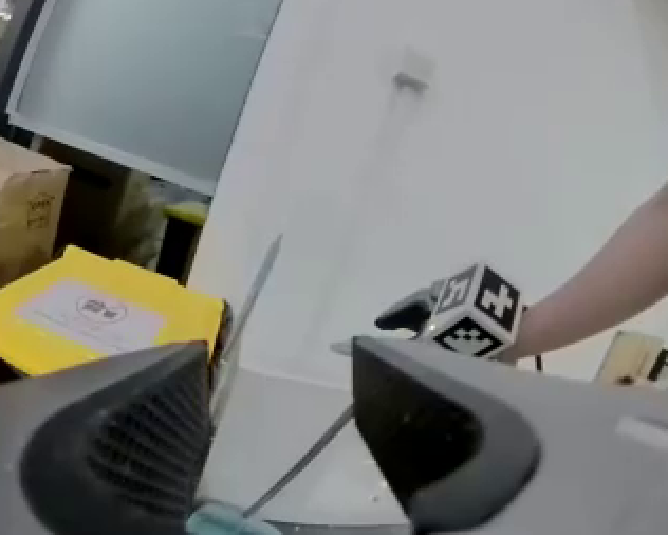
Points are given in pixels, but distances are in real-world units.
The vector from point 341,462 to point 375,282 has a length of 45.3 cm.
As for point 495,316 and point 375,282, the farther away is point 375,282.
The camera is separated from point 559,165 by 91.8 cm.
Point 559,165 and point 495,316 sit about 91.3 cm from each other.
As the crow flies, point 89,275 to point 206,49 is 82.6 cm.
